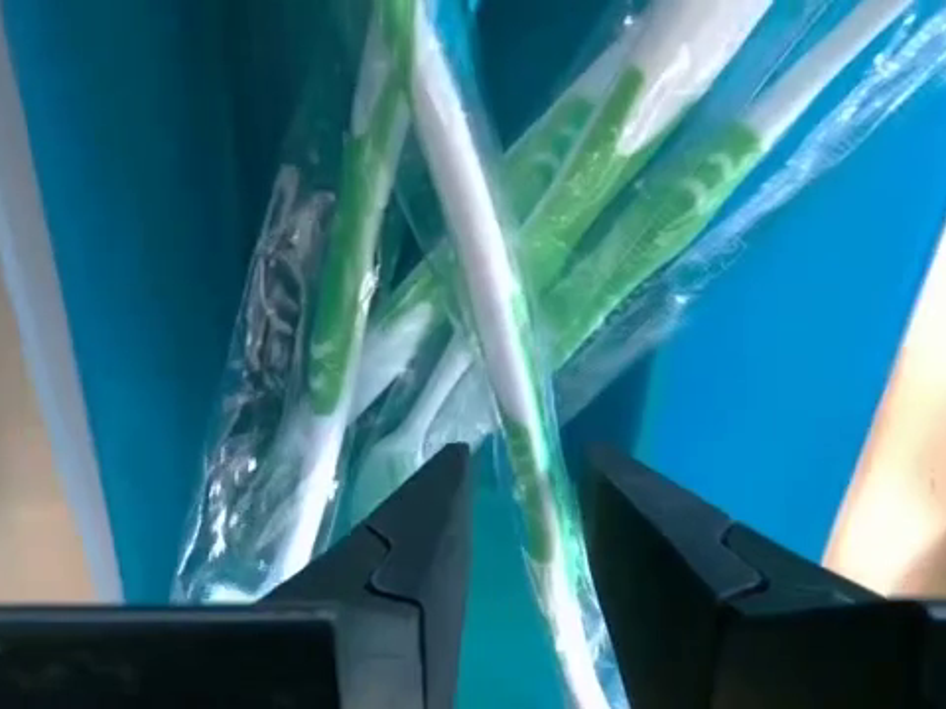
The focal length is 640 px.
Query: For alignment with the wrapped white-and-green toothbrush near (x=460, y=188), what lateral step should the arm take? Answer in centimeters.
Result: 1.3 centimeters to the left.
